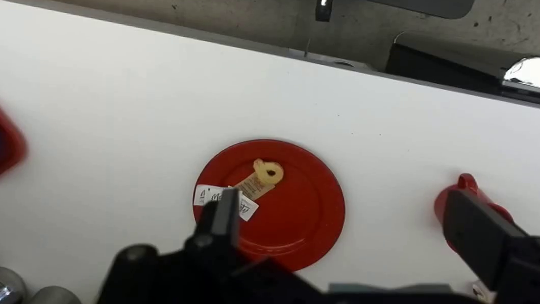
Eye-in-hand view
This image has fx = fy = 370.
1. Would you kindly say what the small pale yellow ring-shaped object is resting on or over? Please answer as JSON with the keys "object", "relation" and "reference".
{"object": "pale yellow ring-shaped object", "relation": "on", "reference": "red plate"}
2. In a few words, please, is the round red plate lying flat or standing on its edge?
Lying flat
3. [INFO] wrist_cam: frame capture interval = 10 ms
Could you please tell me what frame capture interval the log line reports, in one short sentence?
The reported frame capture interval is 10 ms.
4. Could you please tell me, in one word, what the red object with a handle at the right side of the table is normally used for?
Drinking
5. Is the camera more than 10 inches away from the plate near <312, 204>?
yes
